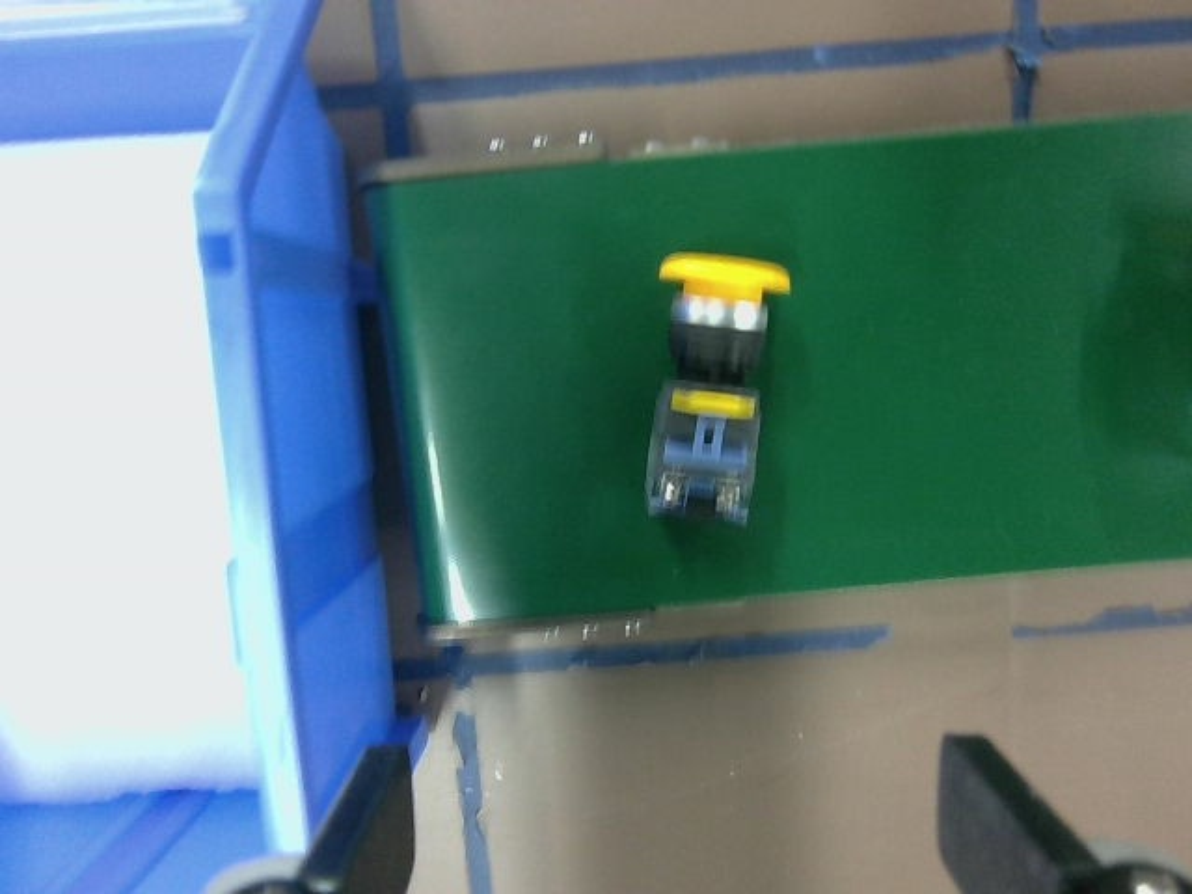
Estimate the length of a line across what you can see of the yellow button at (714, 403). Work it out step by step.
Physical span ≈ 2.8 cm
Edges: (672, 398), (757, 409)
Span in the image = √((757 - 672)² + (409 - 398)²) = 86 px
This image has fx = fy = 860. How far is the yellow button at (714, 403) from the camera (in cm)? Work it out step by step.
Distance from the camera = focal length × physical span / span in the image = 860 × 2.8 / 86 = 28.0 cm
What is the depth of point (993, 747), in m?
0.138
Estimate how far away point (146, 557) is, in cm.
36.1
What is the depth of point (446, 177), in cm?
29.5
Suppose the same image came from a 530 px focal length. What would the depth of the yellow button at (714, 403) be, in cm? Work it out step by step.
Distance from the camera = focal length × physical span / span in the image = 530 × 2.8 / 86 = 17.3 cm
